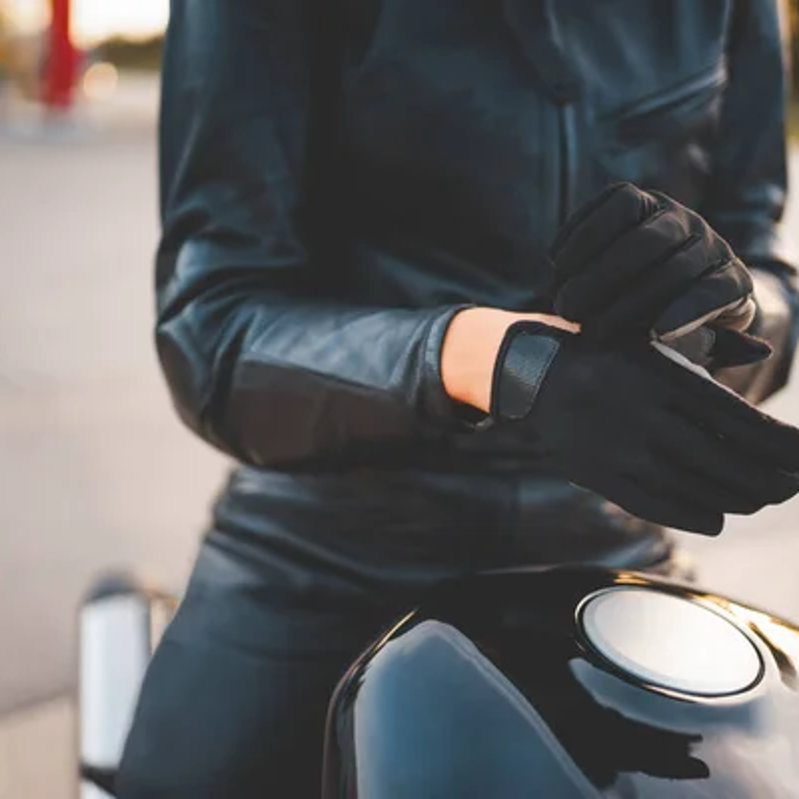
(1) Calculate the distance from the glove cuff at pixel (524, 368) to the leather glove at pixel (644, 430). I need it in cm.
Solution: roughly 9.2 cm
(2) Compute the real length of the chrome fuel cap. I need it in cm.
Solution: roughly 11.3 cm
